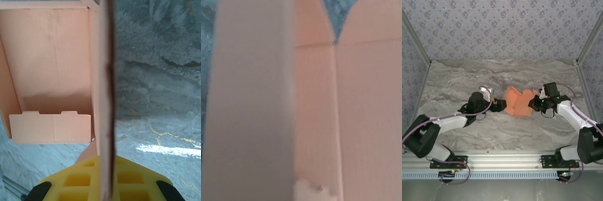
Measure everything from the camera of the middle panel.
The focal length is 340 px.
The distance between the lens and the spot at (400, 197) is 207 millimetres.
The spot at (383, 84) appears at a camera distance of 230 millimetres.
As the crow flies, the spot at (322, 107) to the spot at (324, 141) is 24 millimetres.
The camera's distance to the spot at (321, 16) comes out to 214 millimetres.
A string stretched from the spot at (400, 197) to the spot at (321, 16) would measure 124 millimetres.
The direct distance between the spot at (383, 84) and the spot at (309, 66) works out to 55 millimetres.
